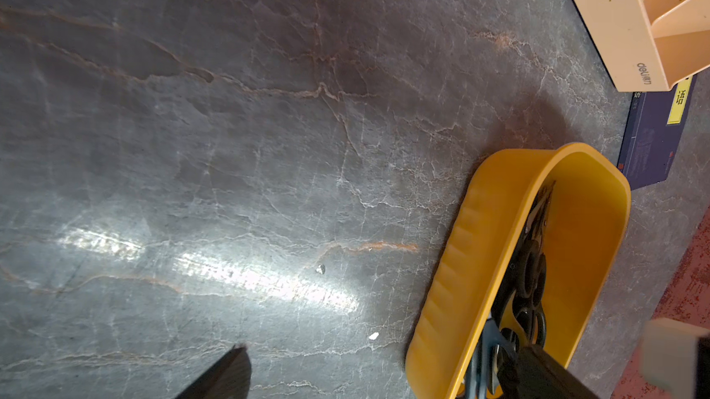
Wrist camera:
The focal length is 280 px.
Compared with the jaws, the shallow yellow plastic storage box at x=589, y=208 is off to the right.
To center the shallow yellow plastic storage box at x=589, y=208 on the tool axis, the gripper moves 20.2 centimetres right and 4.1 centimetres down.
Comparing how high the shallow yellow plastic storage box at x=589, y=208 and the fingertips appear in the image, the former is higher.
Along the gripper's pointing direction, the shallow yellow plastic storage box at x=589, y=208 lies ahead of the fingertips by 17.9 centimetres.
